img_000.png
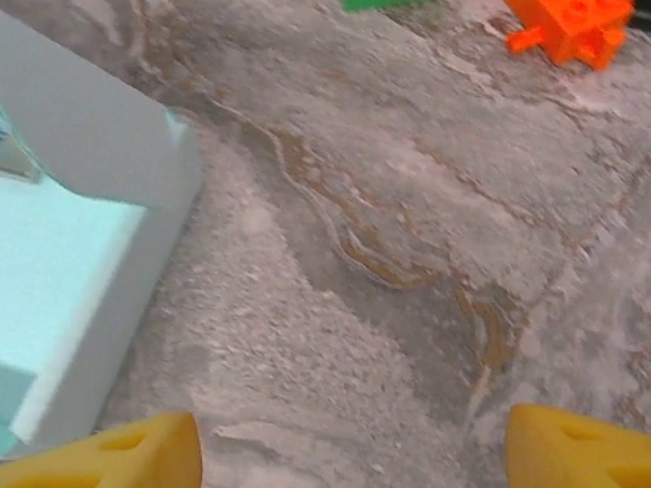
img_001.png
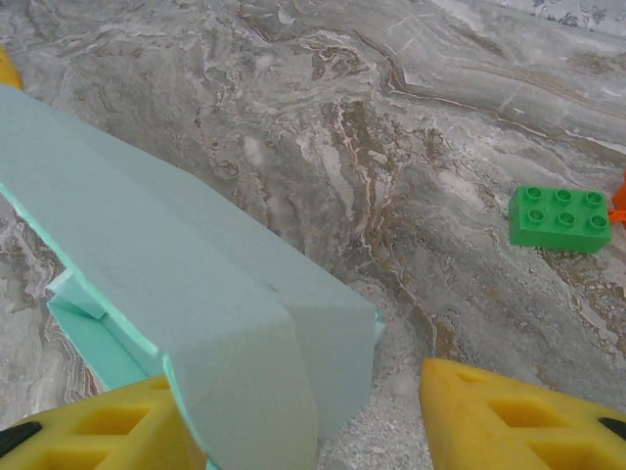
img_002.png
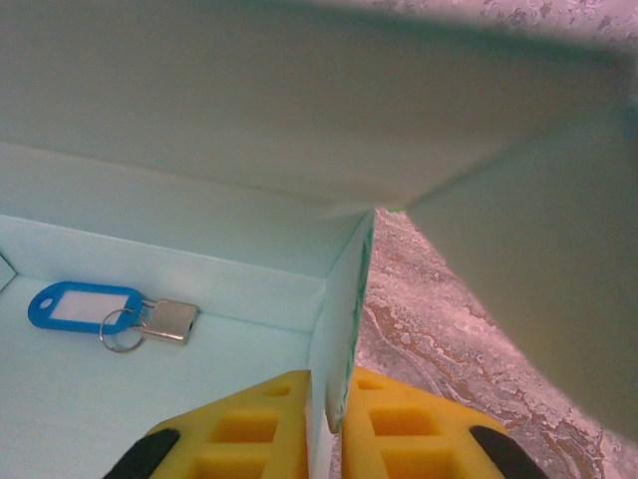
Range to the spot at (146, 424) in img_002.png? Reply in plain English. From where the picture was taken, the spot at (146, 424) in img_002.png is about 14.7 centimetres away.
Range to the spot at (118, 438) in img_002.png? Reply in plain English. The distance from the camera to the spot at (118, 438) in img_002.png comes out to 14.3 centimetres.
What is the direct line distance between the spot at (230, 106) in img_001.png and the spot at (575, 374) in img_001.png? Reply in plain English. distance from the spot at (230, 106) in img_001.png to the spot at (575, 374) in img_001.png is roughly 30.9 centimetres
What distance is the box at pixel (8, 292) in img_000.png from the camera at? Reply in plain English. The camera is separated from the box at pixel (8, 292) in img_000.png by 20.4 centimetres.
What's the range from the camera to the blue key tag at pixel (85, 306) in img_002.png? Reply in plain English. The picture puts the blue key tag at pixel (85, 306) in img_002.png at a depth of 16.6 centimetres.
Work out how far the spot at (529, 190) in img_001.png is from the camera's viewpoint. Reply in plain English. The spot at (529, 190) in img_001.png lies at roughly 22.9 centimetres from the camera.
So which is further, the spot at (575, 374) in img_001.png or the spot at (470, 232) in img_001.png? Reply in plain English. Looking at the spot at (575, 374) in img_001.png and the spot at (470, 232) in img_001.png, the one further back is the spot at (470, 232) in img_001.png.
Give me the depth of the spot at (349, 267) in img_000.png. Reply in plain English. The spot at (349, 267) in img_000.png lies at roughly 20.6 centimetres from the camera.
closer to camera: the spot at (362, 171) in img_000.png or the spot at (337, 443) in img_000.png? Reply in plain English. Between the spot at (362, 171) in img_000.png and the spot at (337, 443) in img_000.png, the lens is nearest to the spot at (337, 443) in img_000.png.
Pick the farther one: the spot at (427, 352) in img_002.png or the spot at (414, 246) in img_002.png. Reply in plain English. Of the spot at (427, 352) in img_002.png and the spot at (414, 246) in img_002.png, the one sitting further away is the spot at (414, 246) in img_002.png.
